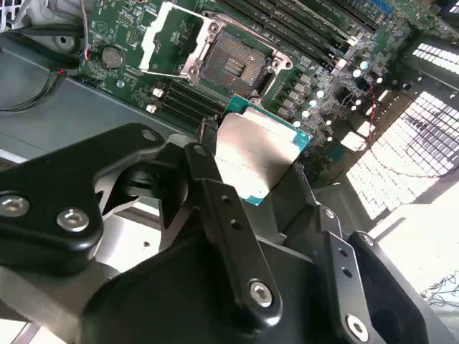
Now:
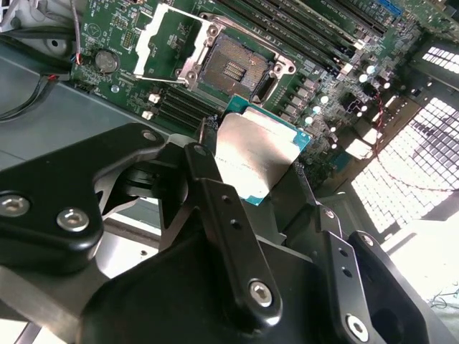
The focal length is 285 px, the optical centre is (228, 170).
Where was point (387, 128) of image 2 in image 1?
[380, 121]
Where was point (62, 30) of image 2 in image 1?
[70, 27]
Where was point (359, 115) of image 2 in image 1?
[353, 108]
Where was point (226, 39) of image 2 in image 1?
[226, 36]
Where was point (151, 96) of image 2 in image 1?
[155, 90]
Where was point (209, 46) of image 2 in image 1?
[210, 42]
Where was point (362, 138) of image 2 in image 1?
[356, 131]
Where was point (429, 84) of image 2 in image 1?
[419, 78]
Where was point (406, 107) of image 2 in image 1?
[398, 100]
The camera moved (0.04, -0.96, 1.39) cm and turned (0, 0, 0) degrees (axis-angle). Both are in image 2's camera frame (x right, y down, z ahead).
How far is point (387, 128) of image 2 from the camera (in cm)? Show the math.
Same point in image 1: (380, 121)
Lens distortion: small
Corrected for the turn = (380, 121) rotated by (0, 0, 0) degrees = (380, 121)
Parallax in x = 380 − 387 = -7 px, too small to triangulate
Depth ≈ 28.8 cm
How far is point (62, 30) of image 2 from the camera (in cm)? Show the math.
Same point in image 1: (70, 27)
Lens distortion: small
Corrected for the turn = (70, 27) rotated by (0, 0, 0) degrees = (70, 27)
Parallax in x = 70 − 62 = 8 px, too small to triangulate
Depth ≈ 27.0 cm
